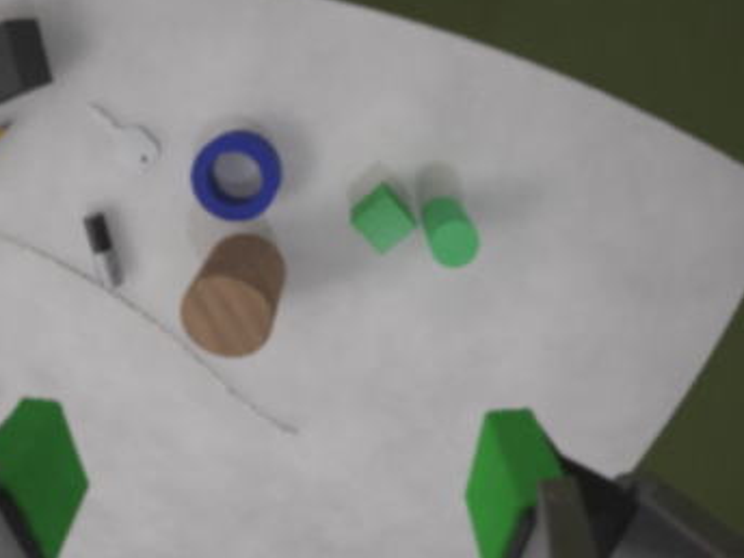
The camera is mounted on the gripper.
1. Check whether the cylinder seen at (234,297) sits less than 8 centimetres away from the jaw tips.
Nope
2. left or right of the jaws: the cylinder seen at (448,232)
Looks like right.
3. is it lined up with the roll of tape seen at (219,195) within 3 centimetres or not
Nope
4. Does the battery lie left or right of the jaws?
Left.
